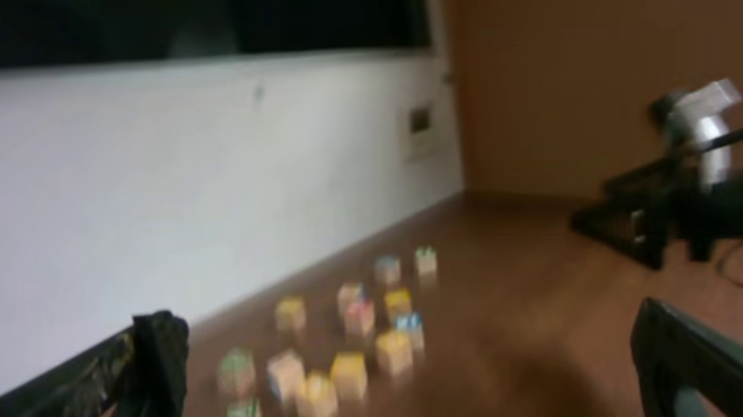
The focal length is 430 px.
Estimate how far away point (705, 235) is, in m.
0.33
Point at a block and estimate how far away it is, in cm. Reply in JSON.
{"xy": [285, 369], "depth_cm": 48.0}
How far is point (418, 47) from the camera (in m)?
1.07
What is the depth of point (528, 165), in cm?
110.1
